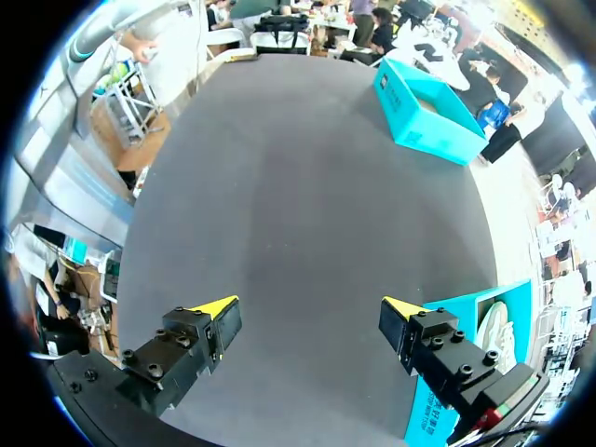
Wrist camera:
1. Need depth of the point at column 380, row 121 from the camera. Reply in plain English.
49.7 cm.
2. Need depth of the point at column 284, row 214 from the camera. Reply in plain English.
35.8 cm.
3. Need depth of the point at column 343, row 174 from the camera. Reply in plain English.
40.6 cm.
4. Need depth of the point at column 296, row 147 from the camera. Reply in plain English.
41.8 cm.
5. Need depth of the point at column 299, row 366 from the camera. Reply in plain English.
26.8 cm.
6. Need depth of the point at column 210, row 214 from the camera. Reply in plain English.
34.0 cm.
